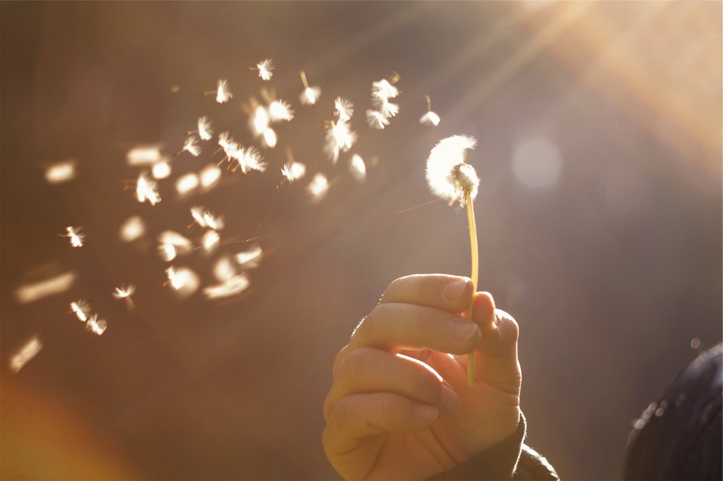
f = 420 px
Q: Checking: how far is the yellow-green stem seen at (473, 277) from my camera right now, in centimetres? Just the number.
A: 16.1
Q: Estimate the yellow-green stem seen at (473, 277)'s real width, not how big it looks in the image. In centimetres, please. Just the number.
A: 0.3
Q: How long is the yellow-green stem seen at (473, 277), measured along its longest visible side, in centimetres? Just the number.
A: 7.4
